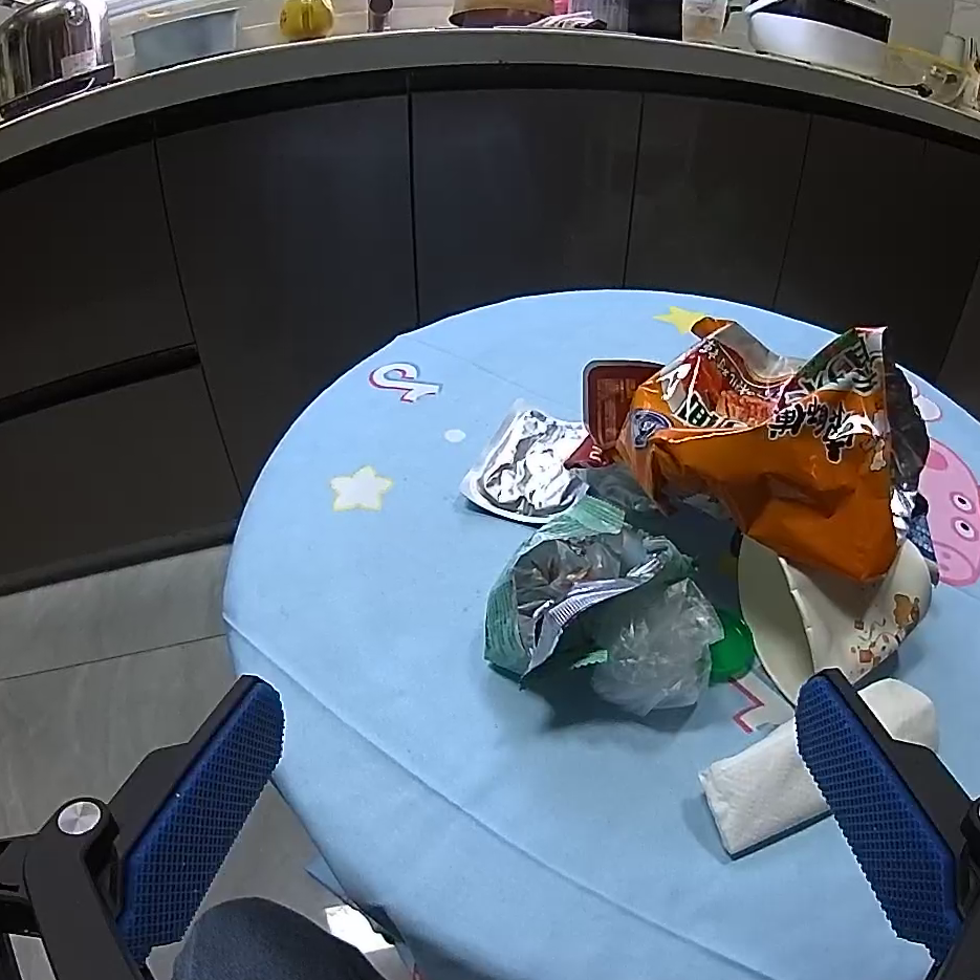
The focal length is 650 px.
Q1. Quick check: the silver foil packet at <522, 481> wider than 9 centimeters?
A1. No

Q2. Distance of the orange snack bag at <790, 443> from the lens, in centimeters?
A2. Approx. 24.8 centimeters

Q3. Looking at this photo, what's the depth of the white tissue at <761, 793>, in centimeters?
A3. Approx. 21.8 centimeters

